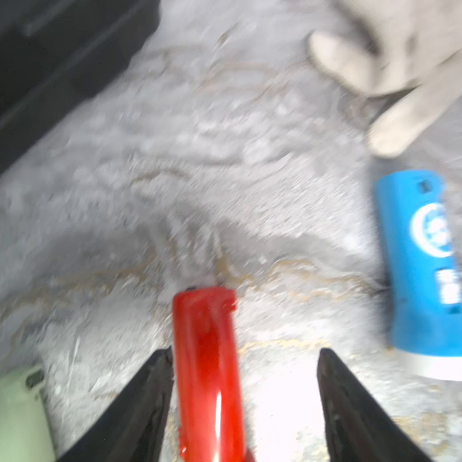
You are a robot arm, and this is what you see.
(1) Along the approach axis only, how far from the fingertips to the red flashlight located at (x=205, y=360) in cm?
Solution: 2.9
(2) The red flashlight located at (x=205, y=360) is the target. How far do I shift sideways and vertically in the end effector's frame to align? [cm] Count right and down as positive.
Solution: -2.2, 3.8
